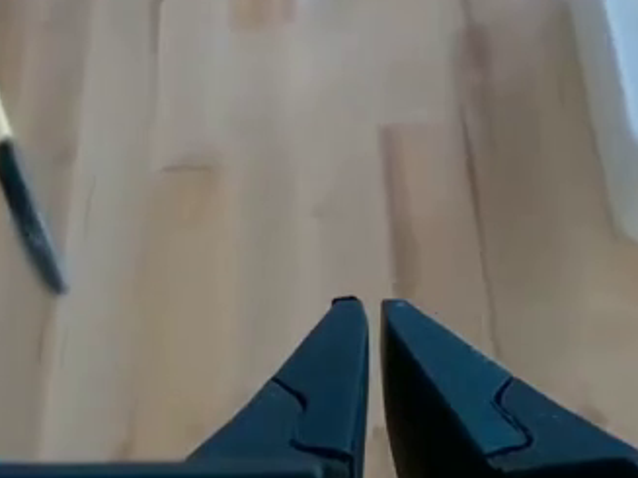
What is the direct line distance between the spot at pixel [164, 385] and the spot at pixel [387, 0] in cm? 25.2
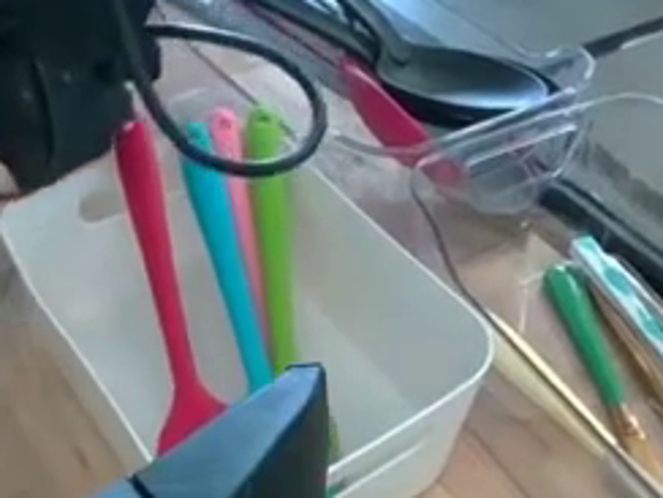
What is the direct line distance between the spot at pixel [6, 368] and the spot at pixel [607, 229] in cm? 32.7
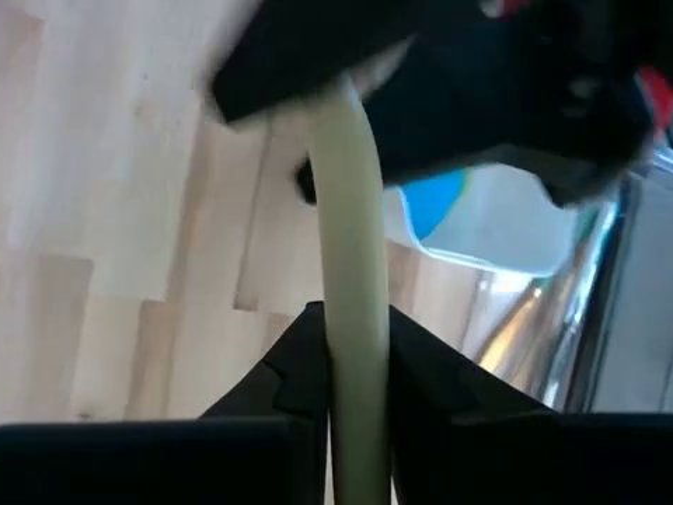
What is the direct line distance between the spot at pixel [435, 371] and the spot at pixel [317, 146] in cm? 4.3
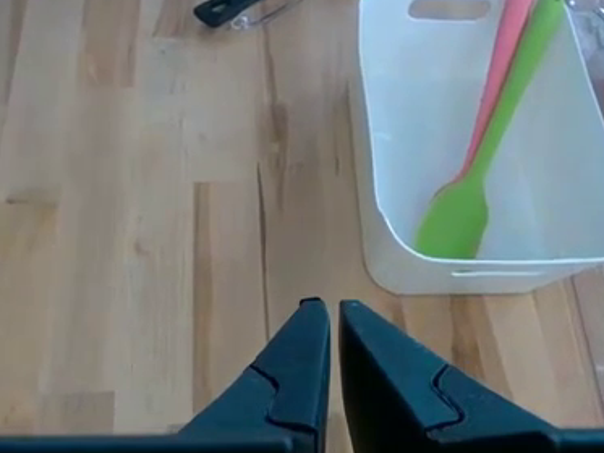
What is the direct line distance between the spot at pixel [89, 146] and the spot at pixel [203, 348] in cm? 16.2
